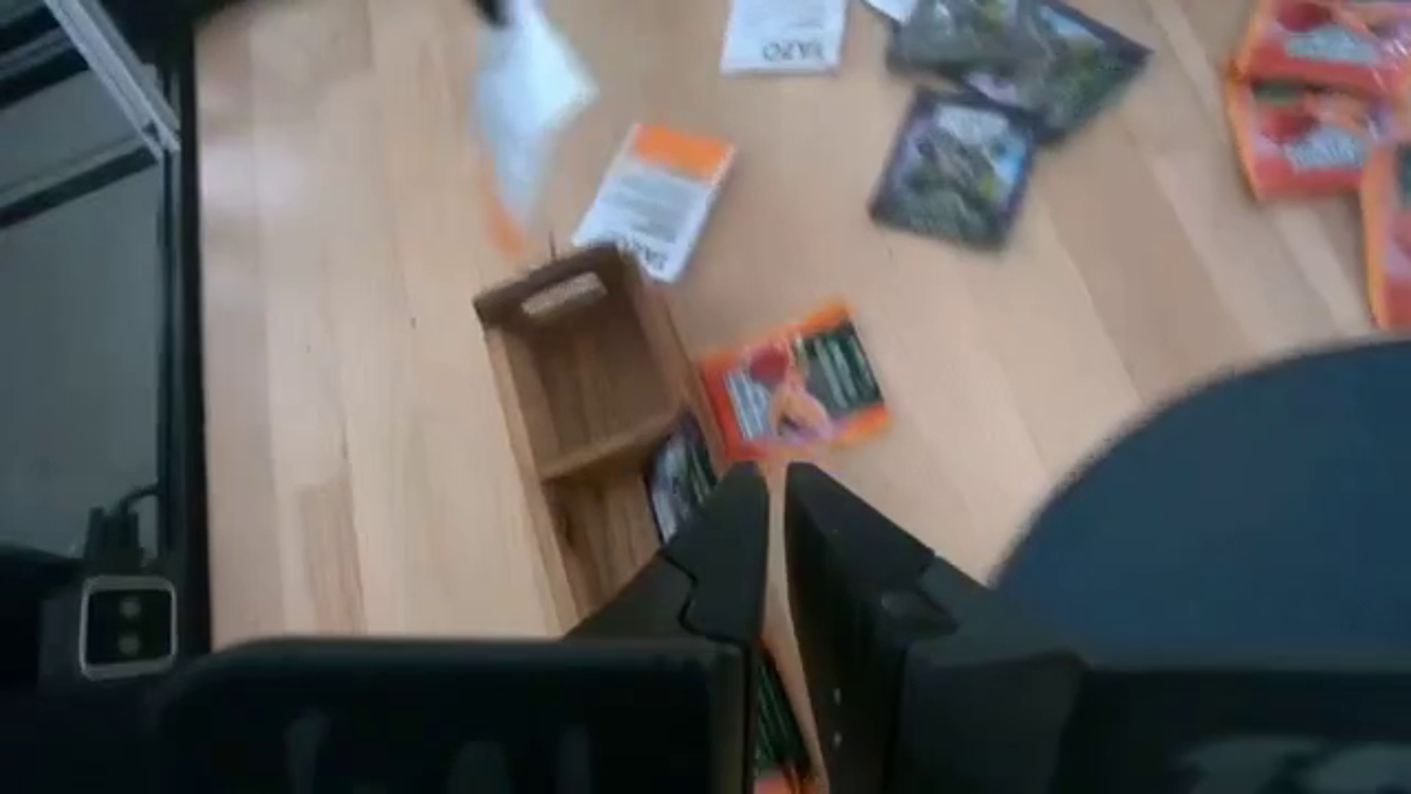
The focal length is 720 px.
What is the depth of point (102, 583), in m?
0.341
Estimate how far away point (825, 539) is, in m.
0.081
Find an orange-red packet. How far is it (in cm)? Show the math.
Location: (790, 384)
Edge pixels: (770, 334), (813, 445)
Span in pixels = √((813 - 770)² + (445 - 334)²) = 119 px
True span ≈ 5.7 cm
Distance from the camera = focal length · true span / span in pixels = 720 · 5.7 / 119 = 34.5 cm
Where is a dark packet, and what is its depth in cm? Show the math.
Location: (949, 197)
Edge pixels: (894, 147), (1024, 190)
Span in pixels = √((1024 - 894)² + (190 - 147)²) = 137 px
True span ≈ 6.5 cm
Distance from the camera = focal length · true span / span in pixels = 720 · 6.5 / 137 = 34.2 cm
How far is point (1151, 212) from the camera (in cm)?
31.7
